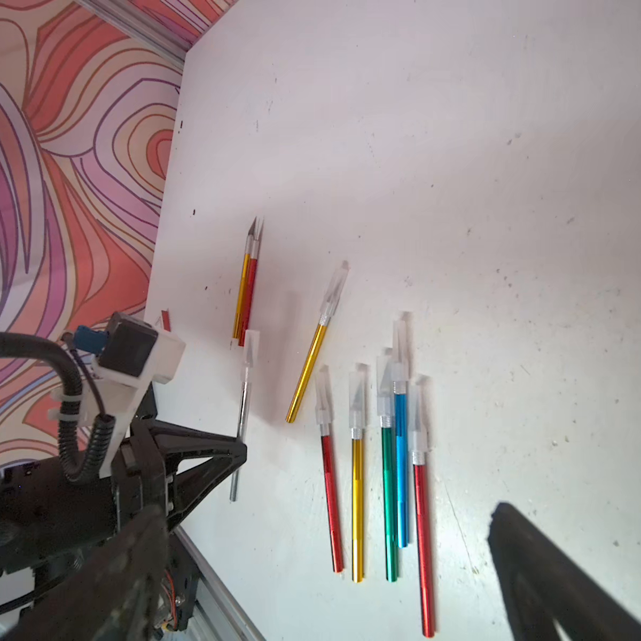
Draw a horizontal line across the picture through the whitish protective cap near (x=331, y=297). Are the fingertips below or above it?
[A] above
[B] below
[B]
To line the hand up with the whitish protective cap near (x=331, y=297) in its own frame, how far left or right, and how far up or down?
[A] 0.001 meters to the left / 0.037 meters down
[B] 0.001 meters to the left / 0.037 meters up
[A]
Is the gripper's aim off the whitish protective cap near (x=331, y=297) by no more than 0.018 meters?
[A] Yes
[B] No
[B]
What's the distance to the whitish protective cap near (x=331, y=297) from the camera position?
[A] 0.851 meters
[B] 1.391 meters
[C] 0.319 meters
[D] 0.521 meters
[C]
